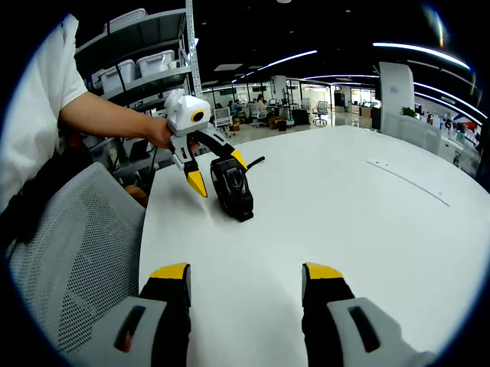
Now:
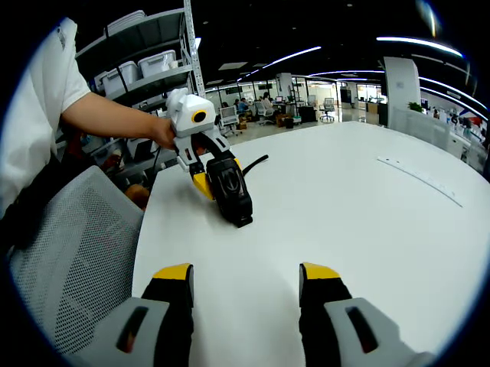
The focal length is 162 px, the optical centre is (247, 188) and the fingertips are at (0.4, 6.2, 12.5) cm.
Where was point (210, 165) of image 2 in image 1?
[216, 164]
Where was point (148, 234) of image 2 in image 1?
[152, 230]
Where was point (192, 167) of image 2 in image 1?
[187, 165]
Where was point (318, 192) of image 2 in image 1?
[313, 191]
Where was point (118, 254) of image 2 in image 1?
[122, 251]
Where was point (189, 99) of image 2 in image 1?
[187, 99]
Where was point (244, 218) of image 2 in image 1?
[246, 213]
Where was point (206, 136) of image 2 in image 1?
[204, 134]
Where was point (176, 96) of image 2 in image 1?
[175, 96]
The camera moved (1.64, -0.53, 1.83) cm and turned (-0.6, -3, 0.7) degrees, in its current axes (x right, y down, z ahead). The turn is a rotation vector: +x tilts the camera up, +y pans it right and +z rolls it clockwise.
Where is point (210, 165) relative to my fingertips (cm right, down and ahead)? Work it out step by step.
Match in image 1: (216, 164)
Lens distortion: small
Without the rotation = (216, 164) rotated by (0.6, 3, -0.7) degrees = (224, 163)
Disparity in x = 224 - 210 = 14 px
Pixels from centre = 224 - 247 = -23 px
Depth = (focal length * move right - pixels from centre * move ahead) / disparity = (162 * 1.64 - (-23) * 1.83) / 14 = (265.68 - (-42.09)) / 14 = 307.77 / 14 = 22.0 cm
Right of the camera = (x - centre x) * depth / focal length = (210 - 247) * 22.0 / 162 = -5.0 cm
Down from the camera = (y - centre y) * depth / focal length = (165 - 188) * 22.0 / 162 = -3.1 cm
From the fingertips = (right, down, depth) - fingertips = (-5.0, -3.1, 22.0) - (0.4, 6.2, 12.5) = (-5.4, -9.3, 9.5) cm
Between the fingers? no
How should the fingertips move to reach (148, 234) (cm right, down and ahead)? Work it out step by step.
Match in image 1: (152, 230)
Lens distortion: too large to triangulate
Depth: about 23.9 cm
Right of the camera: about -17.3 cm
Down from the camera: about 8.0 cm
From the fingertips = (right, down, depth) - fingertips = (-17.3, 8.0, 23.9) - (0.4, 6.2, 12.5) = (-17.7, 1.8, 11.4) cm
Between the fingers? no
